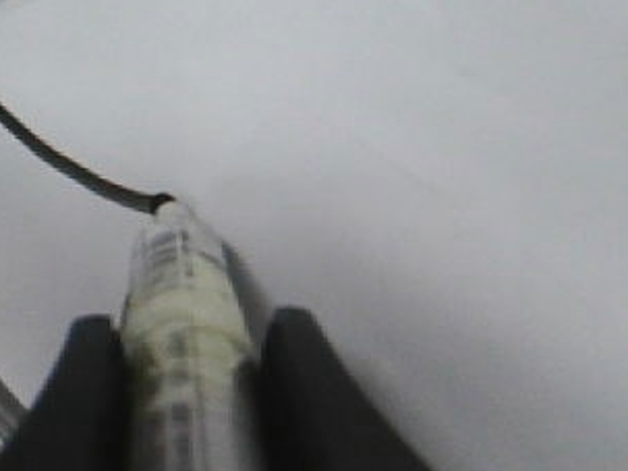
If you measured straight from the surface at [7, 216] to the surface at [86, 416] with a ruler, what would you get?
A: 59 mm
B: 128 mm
B
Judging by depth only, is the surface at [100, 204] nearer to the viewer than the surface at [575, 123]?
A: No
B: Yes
A
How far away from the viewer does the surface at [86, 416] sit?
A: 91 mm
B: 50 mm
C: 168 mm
A
